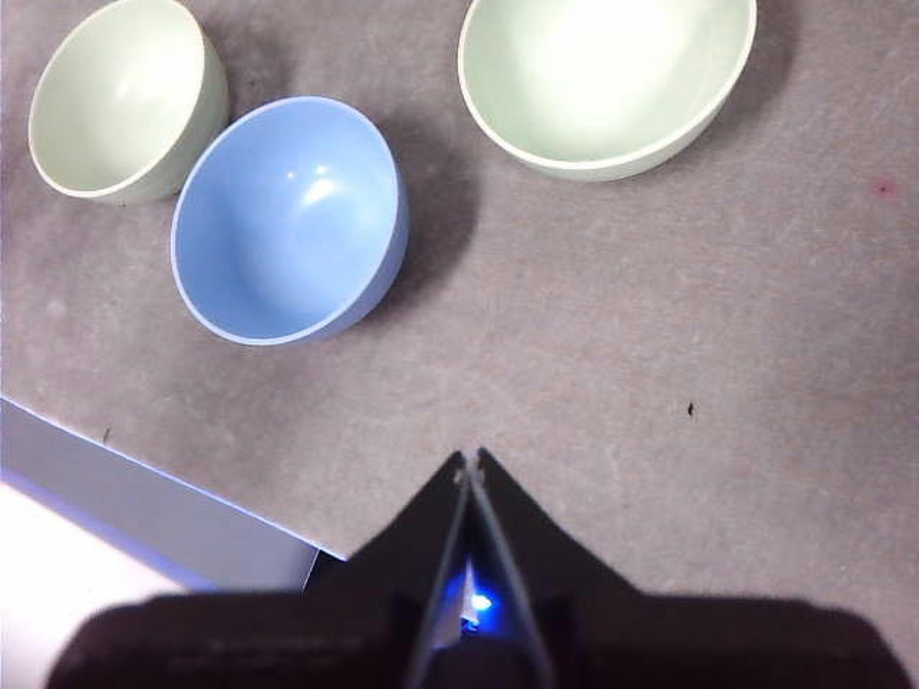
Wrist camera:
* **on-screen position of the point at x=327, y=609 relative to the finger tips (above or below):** below
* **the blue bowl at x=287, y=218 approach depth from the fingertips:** 0.281 metres
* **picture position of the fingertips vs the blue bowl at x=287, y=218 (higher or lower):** lower
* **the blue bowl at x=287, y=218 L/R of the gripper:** left
